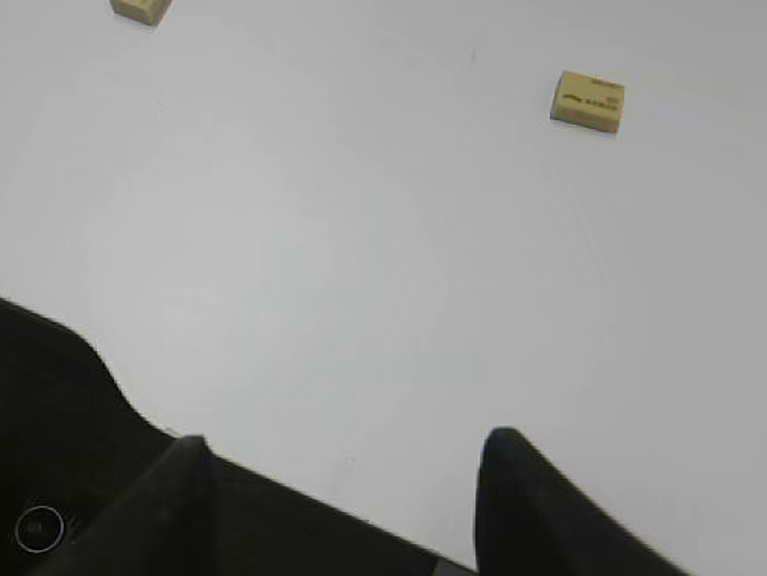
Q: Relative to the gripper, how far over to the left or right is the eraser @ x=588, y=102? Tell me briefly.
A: For the eraser @ x=588, y=102: 119 millimeters right.
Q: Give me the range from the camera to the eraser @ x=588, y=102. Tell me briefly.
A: Close to 361 millimeters.
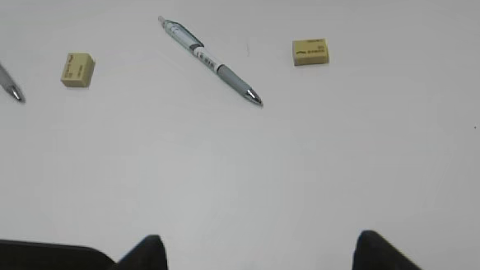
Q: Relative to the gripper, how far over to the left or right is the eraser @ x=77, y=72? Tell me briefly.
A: For the eraser @ x=77, y=72: 169 millimeters left.
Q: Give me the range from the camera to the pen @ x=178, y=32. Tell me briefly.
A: Close to 406 millimeters.
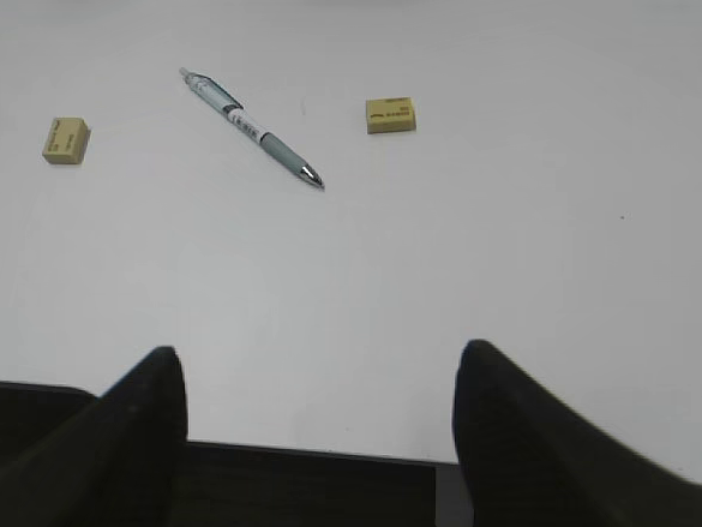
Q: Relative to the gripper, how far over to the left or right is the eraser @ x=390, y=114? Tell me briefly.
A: For the eraser @ x=390, y=114: 53 millimeters right.
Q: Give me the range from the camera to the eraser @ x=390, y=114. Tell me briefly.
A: Close to 405 millimeters.
